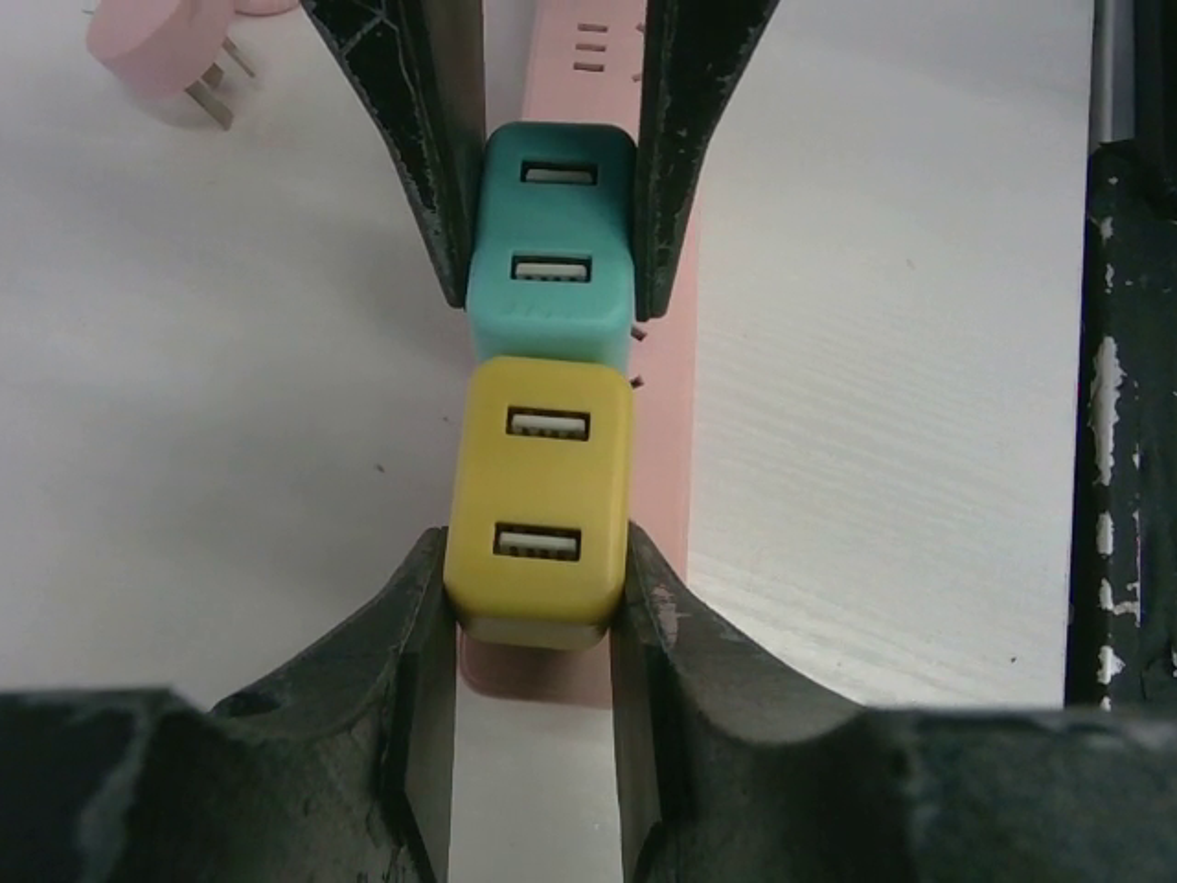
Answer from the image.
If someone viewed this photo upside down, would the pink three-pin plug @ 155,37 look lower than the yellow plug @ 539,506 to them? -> yes
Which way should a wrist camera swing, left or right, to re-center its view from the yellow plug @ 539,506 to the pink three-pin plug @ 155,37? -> left
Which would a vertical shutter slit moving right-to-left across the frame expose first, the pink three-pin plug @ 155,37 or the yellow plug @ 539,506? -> the yellow plug
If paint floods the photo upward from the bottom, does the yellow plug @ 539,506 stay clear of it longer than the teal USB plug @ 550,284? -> no
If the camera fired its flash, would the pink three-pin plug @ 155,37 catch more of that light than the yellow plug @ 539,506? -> no
